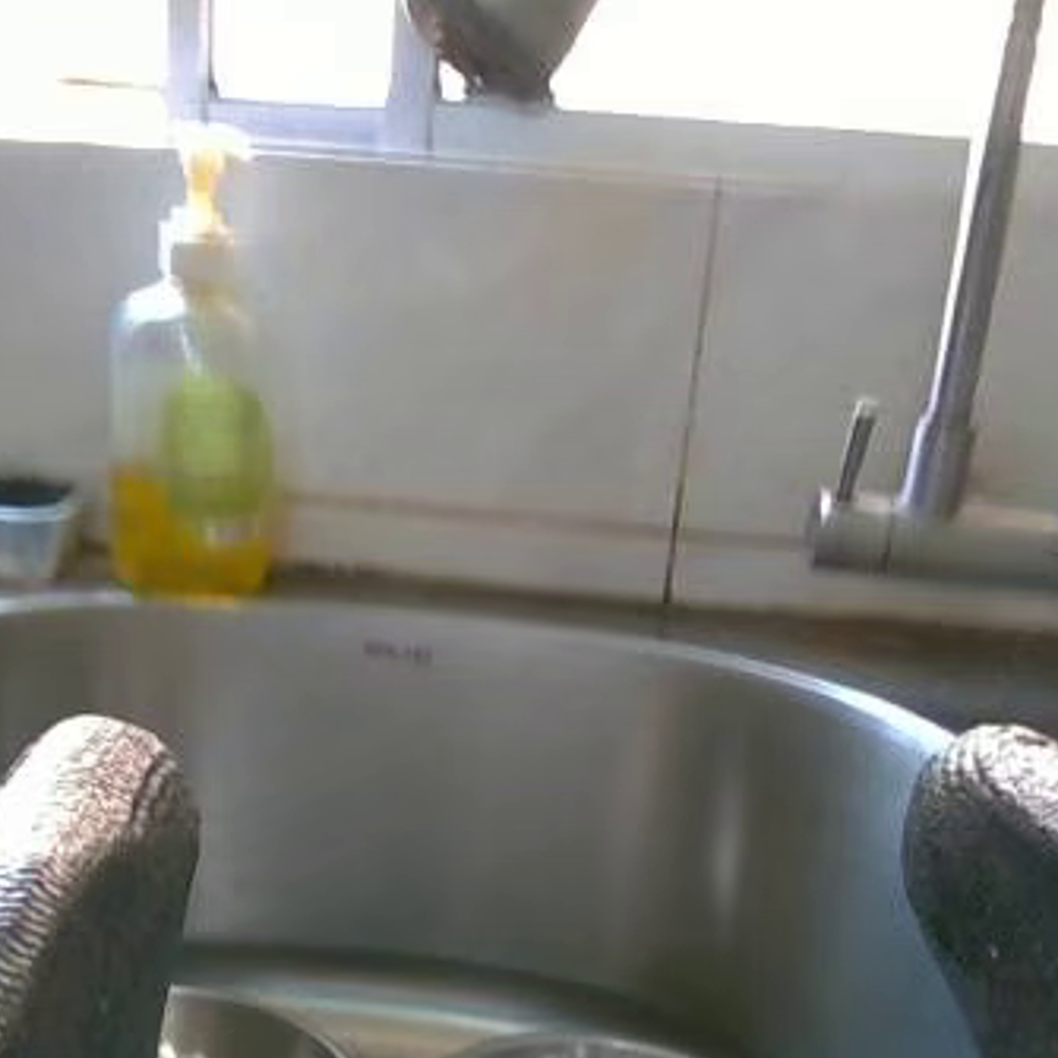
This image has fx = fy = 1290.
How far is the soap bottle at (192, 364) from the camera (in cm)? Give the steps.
Physical span ≈ 19.0 cm
Opposite edges: (192, 127), (192, 592)
Span in the image = 592 - 127 = 465 px
Distance from the camera = focal length × physical span / span in the image = 1290 × 19.0 / 465 = 52.7 cm
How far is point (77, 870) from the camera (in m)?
0.08
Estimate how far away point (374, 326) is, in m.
0.58
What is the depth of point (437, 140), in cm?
61.2
